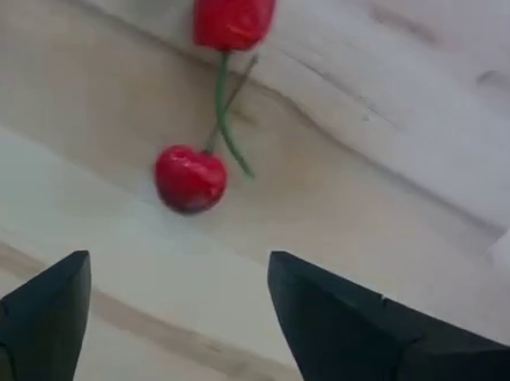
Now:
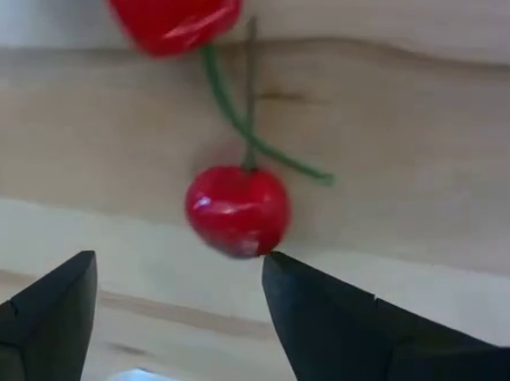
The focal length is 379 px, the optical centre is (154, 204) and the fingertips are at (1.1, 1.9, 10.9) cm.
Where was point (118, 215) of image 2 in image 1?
[81, 164]
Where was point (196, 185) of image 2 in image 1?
[171, 150]
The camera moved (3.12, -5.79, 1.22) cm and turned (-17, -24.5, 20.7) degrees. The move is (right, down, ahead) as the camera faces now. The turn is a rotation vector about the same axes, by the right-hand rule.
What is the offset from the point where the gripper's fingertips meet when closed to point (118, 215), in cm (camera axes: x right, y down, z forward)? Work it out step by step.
Match in image 1: (81, 164)
Lens distortion: small
With the camera's turn undone = (81, 164) rotated by (17, 24.5, -20.7) degrees = (212, 45)
Parallax in y = 45 - 215 = -170 px
Pixels from centre = 45 - 204 = -159 px
Depth = (focal length × move down - pixels from centre × move ahead) / parallax = (379 × (-5.79) - (-159) × 1.22) / (-170) = (-2194.41 - (-193.98)) / (-170) = -2000.43 / (-170) = 11.8 cm
Right of the camera = (x - centre x) × depth / focal length = (118 - 154) × 11.8 / 379 = -1.1 cm
Down from the camera = (y - centre y) × depth / focal length = (215 - 204) × 11.8 / 379 = 0.3 cm
Offset = (right, down, depth) - fingertips = (-1.1, 0.3, 11.8) - (1.1, 1.9, 10.9) = (-2.2, -1.6, 0.9) cm
If I closed now, would that point be between the fingertips? maybe
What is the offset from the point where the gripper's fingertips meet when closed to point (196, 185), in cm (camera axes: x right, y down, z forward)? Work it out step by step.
Match in image 1: (171, 150)
Lens distortion: small
With the camera's turn undone = (171, 150) rotated by (17, 24.5, -20.7) degrees = (306, -23)
Parallax in y = -23 - 185 = -208 px
Pixels from centre = -23 - 204 = -227 px
Depth = (focal length × move down - pixels from centre × move ahead) / parallax = (379 × (-5.79) - (-227) × 1.22) / (-208) = (-2194.41 - (-276.94)) / (-208) = -1917.47 / (-208) = 9.2 cm
Right of the camera = (x - centre x) × depth / focal length = (196 - 154) × 9.2 / 379 = 1.0 cm
Down from the camera = (y - centre y) × depth / focal length = (185 - 204) × 9.2 / 379 = -0.5 cm
Offset = (right, down, depth) - fingertips = (1.0, -0.5, 9.2) - (1.1, 1.9, 10.9) = (-0.1, -2.4, -1.7) cm
If I closed now, would that point be between the fingertips? no
